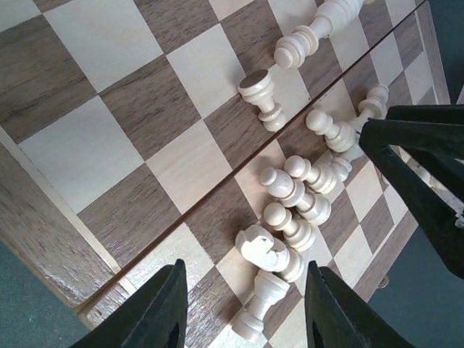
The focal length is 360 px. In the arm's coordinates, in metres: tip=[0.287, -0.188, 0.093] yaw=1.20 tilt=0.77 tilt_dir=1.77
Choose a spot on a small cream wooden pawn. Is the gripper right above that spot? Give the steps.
Small cream wooden pawn: pixel (257, 87)
Going straight down, the gripper lands at: (154, 236)
Error right in the picture: about 0.040 m
Error up in the picture: about 0.061 m
Picture right, in the arm's axes = (cos(yaw), sin(yaw)) = (cos(1.20), sin(1.20)) = (0.362, 0.932)
Picture up, in the arm's axes = (-sin(yaw), cos(yaw)) = (-0.932, 0.362)
Move = error right * picture right + error up * picture up = 0.040 * (0.362, 0.932) + 0.061 * (-0.932, 0.362) = (-0.042, 0.059) m
New position = tip + move = (0.287, -0.188) + (-0.042, 0.059) = (0.245, -0.129) m
Length of the move = sqrt((-0.042)^2 + 0.059^2) = 0.072 m
Lined up (within 0.02 m)? 0.072 >= 0.02, so no
